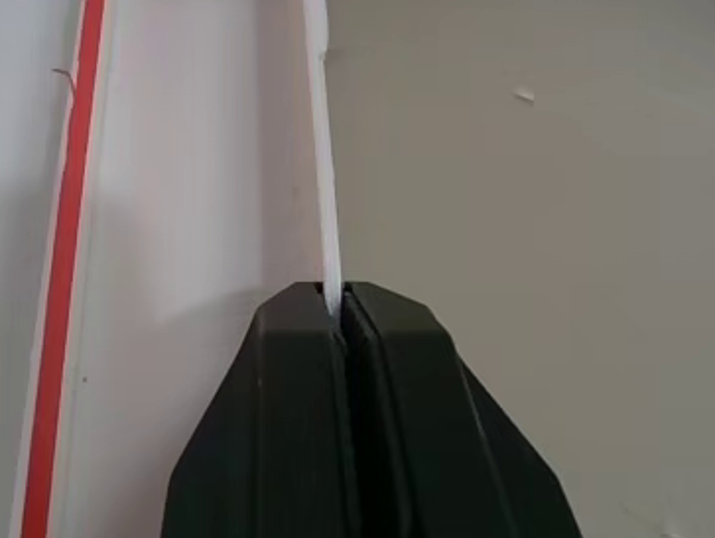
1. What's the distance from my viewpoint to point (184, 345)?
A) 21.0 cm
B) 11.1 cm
B
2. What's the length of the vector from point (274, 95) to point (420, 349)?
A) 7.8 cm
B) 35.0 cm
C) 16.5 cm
A
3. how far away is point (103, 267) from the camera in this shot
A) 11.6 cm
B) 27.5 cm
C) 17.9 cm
A
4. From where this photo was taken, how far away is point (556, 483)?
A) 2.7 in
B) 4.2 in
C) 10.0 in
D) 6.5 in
A
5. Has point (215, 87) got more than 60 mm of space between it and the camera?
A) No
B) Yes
B
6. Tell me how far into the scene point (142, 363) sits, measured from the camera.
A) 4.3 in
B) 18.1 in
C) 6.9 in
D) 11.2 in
A
